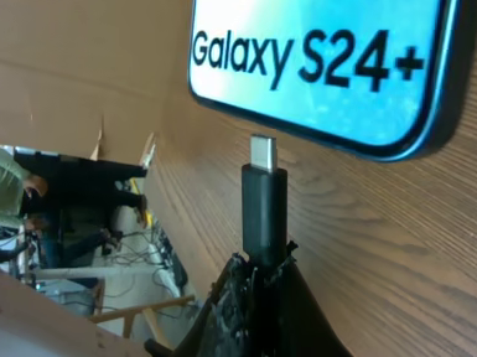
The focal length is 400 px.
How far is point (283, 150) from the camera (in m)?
0.488
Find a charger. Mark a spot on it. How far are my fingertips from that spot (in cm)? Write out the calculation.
Where the fingertips would meet: at (271, 279), depth: about 9.5 cm
Charger: at (265, 208), depth: about 8.7 cm
Forward = object depth - fingertip depth = 8.7 - 9.5 = -0.8 cm
Right of the fingertips: about -0.1 cm
Down from the fingertips: about -1.8 cm
Straight-line distance = sqrt(forward^2 + right^2 + down^2) = sqrt((-0.8)^2 + (-0.1)^2 + (-1.8)^2) = 2.0 cm
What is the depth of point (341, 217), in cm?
39.3
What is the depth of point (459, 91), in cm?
5.4
